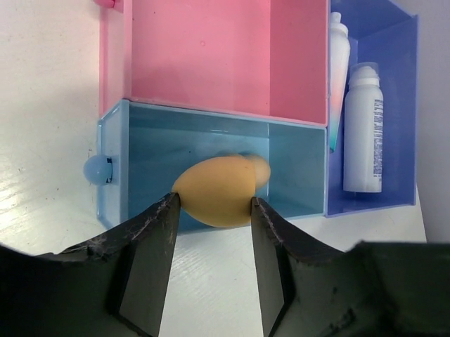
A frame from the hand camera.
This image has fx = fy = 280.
Query: To help a person at the camera spot the white bottle at x=363, y=117, should I tell them it's right or left of the peach egg-shaped sponge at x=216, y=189?
Result: right
Query: If a reach ended at the white bottle at x=363, y=117 instead of the peach egg-shaped sponge, which way must the arm go to fix it, left or right?
Result: left
Query: In pixel coordinates with the origin at the top-left and y increasing downward, which has the smaller y value: the peach egg-shaped sponge or the white bottle at x=363, y=117?
Result: the white bottle
